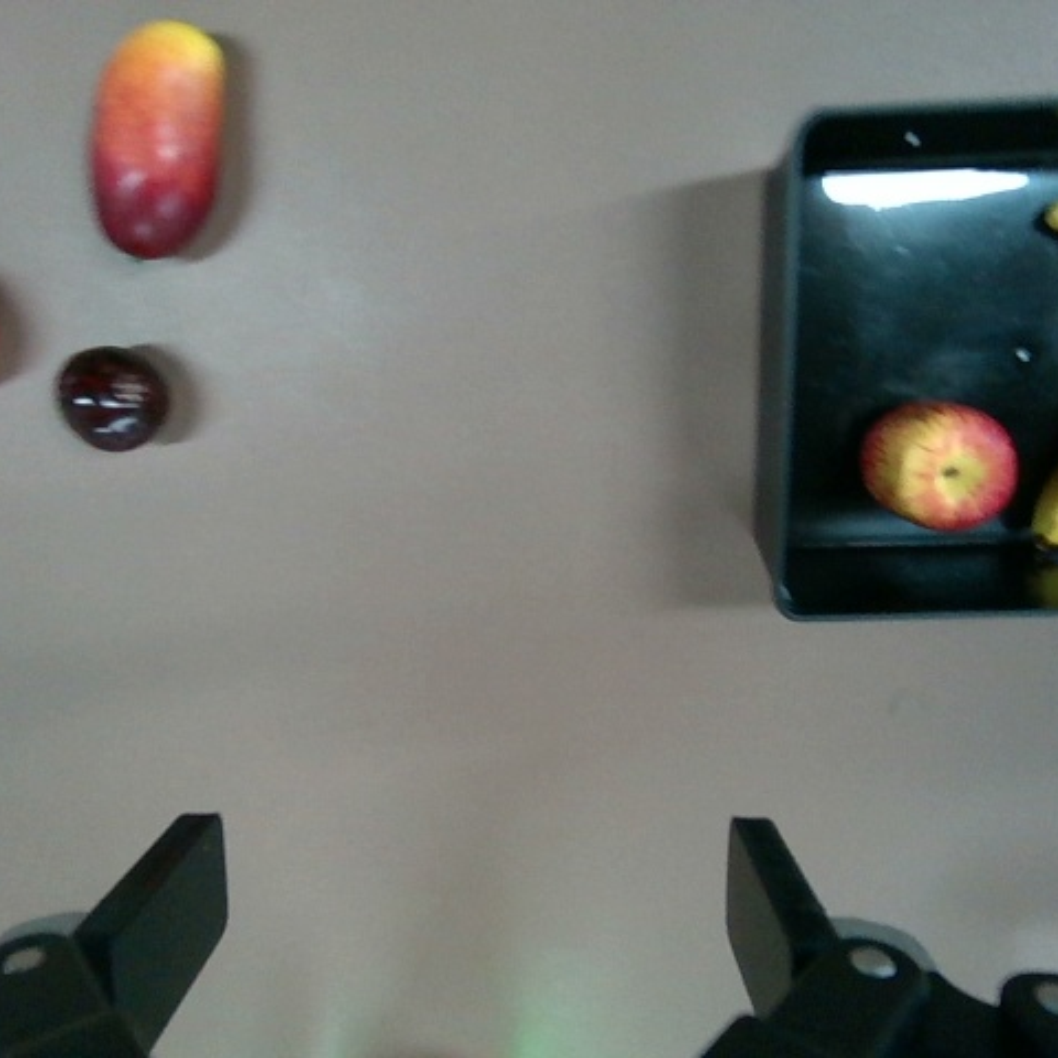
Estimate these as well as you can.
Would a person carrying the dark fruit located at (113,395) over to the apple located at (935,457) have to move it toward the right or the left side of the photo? right
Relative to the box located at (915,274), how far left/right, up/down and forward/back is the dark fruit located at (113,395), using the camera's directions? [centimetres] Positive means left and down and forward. (45.1, 7.0, -0.5)
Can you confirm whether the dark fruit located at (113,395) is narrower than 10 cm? yes
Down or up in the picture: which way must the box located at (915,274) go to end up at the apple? down
